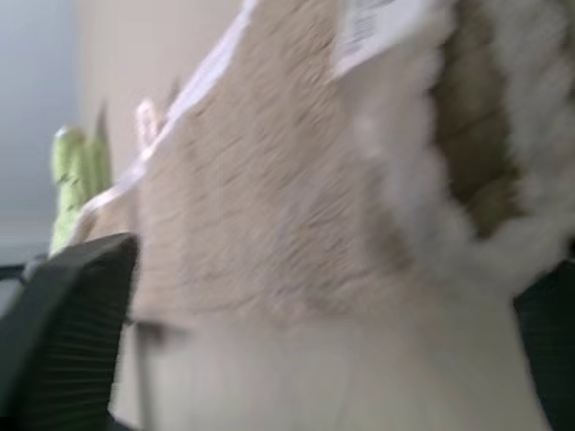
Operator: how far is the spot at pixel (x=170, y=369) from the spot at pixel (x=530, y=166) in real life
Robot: Around 27.9 centimetres
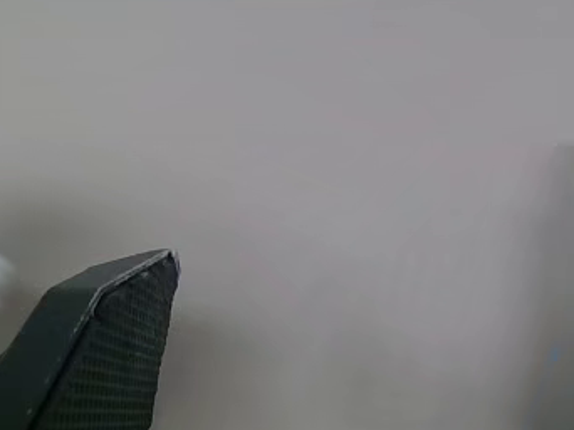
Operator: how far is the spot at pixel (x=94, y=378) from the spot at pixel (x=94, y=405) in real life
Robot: Around 0.3 centimetres
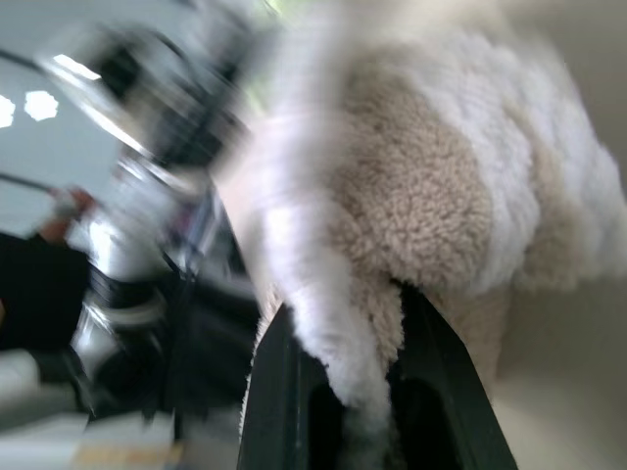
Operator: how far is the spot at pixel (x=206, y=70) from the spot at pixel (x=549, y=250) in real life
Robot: Around 25.3 centimetres
